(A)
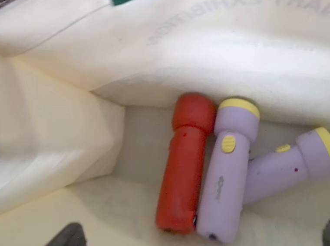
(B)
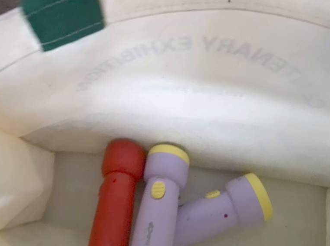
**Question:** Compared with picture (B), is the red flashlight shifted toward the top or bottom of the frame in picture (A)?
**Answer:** top

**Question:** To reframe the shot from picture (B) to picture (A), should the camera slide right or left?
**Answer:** left

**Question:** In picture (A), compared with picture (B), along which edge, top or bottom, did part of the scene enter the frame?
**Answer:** bottom

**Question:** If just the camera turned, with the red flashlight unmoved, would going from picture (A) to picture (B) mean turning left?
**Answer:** no

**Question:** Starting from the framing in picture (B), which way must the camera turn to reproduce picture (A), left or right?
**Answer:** left

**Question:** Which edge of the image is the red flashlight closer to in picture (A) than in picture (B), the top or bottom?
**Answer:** top

